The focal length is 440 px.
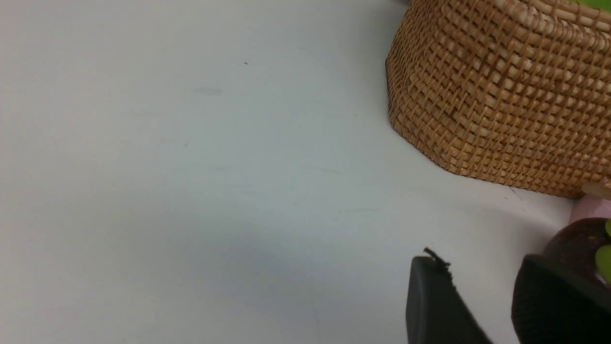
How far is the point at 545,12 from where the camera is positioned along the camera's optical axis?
24.2cm

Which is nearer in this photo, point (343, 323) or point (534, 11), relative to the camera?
point (343, 323)

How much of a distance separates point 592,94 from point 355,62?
187 mm

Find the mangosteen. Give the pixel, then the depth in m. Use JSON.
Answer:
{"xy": [579, 239], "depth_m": 0.235}

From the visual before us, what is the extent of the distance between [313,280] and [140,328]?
3.28 inches

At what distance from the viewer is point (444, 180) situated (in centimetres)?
30.8

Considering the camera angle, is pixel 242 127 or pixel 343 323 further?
pixel 242 127

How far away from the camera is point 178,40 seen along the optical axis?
0.35 metres

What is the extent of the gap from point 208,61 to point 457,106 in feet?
0.60

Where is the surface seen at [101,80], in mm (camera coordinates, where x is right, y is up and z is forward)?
(-134, 60, 291)

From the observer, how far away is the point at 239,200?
0.25 meters

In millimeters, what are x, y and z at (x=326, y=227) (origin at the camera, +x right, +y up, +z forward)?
(12, -32, 251)

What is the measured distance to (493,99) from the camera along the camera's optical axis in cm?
27.3

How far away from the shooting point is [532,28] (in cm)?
24.4

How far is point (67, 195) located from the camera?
22.4cm

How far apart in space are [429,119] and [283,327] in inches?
7.07

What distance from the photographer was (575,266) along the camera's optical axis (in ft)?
0.74

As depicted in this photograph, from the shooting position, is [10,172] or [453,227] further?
[453,227]
